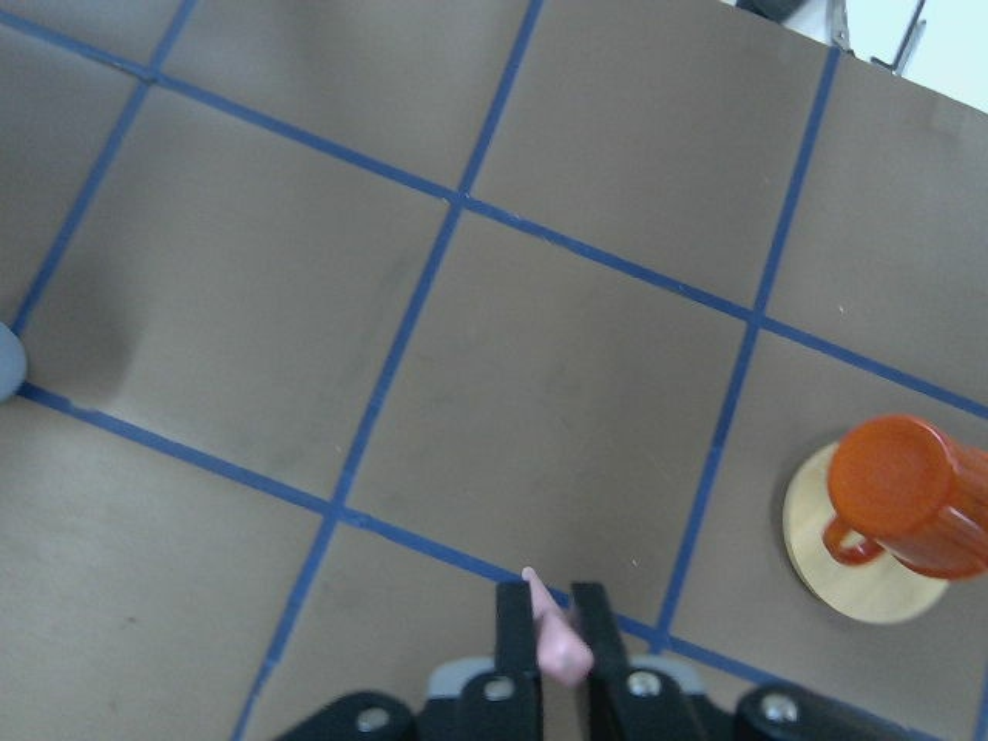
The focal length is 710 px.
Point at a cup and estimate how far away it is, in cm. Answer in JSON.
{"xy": [906, 487], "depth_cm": 36.1}
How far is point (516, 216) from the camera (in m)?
0.524
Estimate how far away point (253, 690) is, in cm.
46.1
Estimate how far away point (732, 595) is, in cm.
50.0
